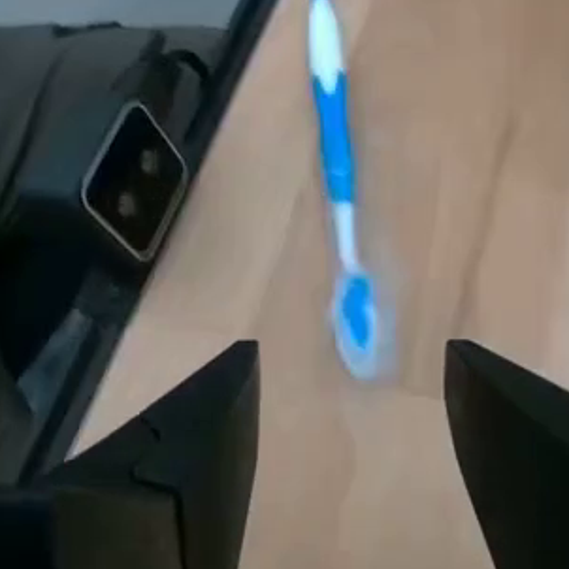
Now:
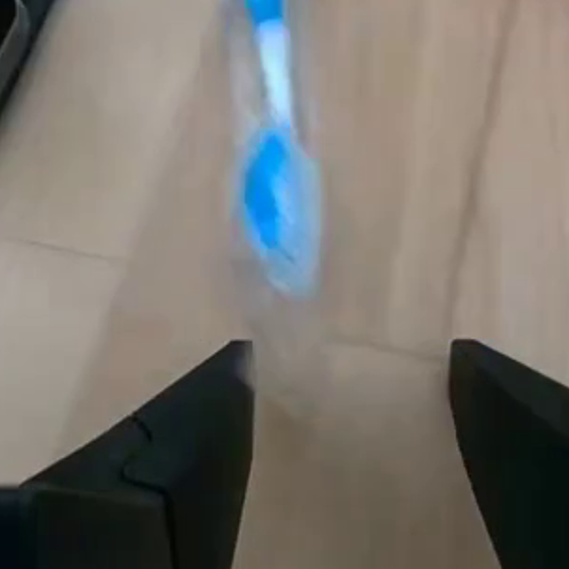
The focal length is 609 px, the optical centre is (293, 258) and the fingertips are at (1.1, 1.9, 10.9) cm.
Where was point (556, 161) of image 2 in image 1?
[522, 279]
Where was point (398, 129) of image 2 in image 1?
[422, 256]
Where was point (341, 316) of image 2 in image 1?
[385, 377]
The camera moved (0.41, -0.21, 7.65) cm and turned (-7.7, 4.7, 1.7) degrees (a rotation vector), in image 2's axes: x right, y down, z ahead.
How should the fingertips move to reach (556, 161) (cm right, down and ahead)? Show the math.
In image 1: (522, 279)
Lens distortion: small
Corrected for the turn = (522, 279) rotated by (7.7, -4.7, -1.7) degrees = (467, 192)
Disparity in x = 467 - 556 = -89 px
Pixels from centre = 467 - 293 = 174 px
Depth = (focal length * move right - pixels from centre * move ahead) / disparity = (609 * 0.41 - 174 * 7.65) / (-89) = (249.69 - 1331.1) / (-89) = -1081.41 / (-89) = 12.2 cm
Right of the camera = (x - centre x) * depth / focal length = (556 - 293) * 12.2 / 609 = 5.3 cm
Down from the camera = (y - centre y) * depth / focal length = (161 - 258) * 12.2 / 609 = -1.9 cm
From the fingertips = (right, down, depth) - fingertips = (5.3, -1.9, 12.2) - (1.1, 1.9, 10.9) = (4.2, -3.8, 1.3) cm
Would closing now pinch that exact spot? no
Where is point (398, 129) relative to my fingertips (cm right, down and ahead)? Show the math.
In image 1: (422, 256)
Lens distortion: small
Corrected for the turn = (422, 256) rotated by (7.7, -4.7, -1.7) degrees = (370, 171)
Disparity in y = 171 - 129 = 42 px
Pixels from centre = 171 - 258 = -87 px
Depth = (focal length * move down - pixels from centre * move ahead) / disparity = (609 * (-0.21) - (-87) * 7.65) / 42 = (-127.89 - (-665.55)) / 42 = 537.66 / 42 = 12.8 cm
Right of the camera = (x - centre x) * depth / focal length = (398 - 293) * 12.8 / 609 = 2.2 cm
Down from the camera = (y - centre y) * depth / focal length = (129 - 258) * 12.8 / 609 = -2.7 cm
From the fingertips = (right, down, depth) - fingertips = (2.2, -2.7, 12.8) - (1.1, 1.9, 10.9) = (1.1, -4.6, 1.9) cm
Would closing now pinch that exact spot? no
